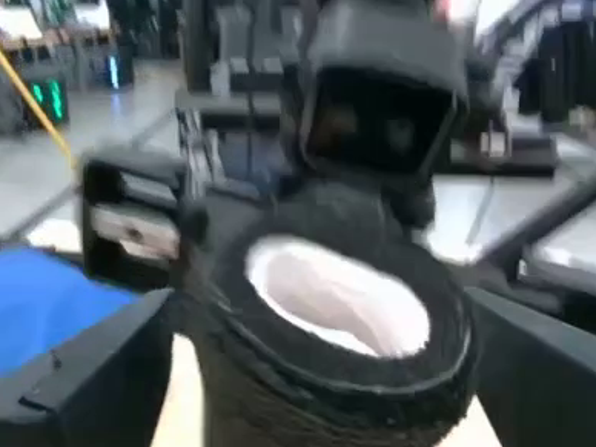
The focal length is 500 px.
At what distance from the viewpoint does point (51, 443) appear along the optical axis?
56mm

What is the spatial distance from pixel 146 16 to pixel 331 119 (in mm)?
5572

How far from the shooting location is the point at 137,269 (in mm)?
194

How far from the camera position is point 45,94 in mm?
4313

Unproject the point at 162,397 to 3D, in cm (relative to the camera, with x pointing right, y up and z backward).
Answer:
(-2.7, -3.4, -9.6)

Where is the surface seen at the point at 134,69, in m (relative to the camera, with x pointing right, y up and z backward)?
(-1.776, 1.663, -5.265)

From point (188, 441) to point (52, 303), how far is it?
16.1 cm

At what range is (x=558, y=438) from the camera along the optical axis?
7.7cm

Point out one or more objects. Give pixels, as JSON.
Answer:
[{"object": "white core", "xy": [337, 289]}]

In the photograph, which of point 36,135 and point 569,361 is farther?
point 36,135

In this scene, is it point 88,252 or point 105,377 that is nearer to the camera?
point 105,377

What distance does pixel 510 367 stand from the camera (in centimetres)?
8.9

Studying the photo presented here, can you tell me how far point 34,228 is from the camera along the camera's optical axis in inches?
102.48

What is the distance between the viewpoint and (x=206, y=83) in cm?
93.4

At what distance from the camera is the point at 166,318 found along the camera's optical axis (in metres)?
0.10

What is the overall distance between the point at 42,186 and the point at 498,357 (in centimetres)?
350.3

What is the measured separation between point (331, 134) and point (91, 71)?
555.8cm

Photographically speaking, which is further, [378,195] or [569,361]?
[378,195]
